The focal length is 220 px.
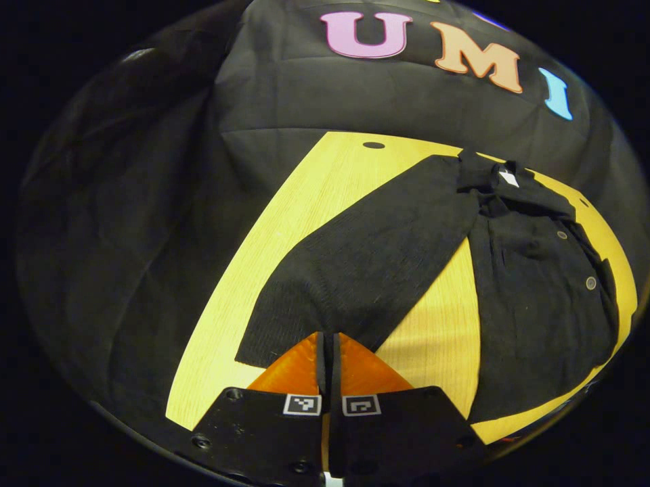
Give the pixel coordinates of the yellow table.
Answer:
[305, 203]

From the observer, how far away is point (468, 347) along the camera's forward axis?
0.393ft

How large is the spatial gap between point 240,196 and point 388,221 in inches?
28.71

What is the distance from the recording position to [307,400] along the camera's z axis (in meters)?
0.06

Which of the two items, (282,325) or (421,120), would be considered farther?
(421,120)

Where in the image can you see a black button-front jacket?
[542, 318]

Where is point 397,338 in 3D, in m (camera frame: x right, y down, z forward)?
(0.053, 0.079, 0.136)

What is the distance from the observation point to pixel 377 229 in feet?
0.71

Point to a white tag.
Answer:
[508, 178]

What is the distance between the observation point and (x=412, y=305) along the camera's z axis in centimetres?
15.4

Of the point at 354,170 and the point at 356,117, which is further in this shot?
the point at 356,117

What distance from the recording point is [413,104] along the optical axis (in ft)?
1.63

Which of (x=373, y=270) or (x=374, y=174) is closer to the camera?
(x=373, y=270)

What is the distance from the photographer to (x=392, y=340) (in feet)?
0.44

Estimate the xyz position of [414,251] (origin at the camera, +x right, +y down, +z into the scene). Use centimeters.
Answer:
(8.6, 0.8, 19.3)

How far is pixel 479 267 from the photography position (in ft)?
0.57

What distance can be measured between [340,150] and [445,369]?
46.1cm

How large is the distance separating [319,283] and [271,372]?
0.09m

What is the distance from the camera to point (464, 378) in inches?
3.95

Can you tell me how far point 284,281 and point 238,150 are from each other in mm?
758
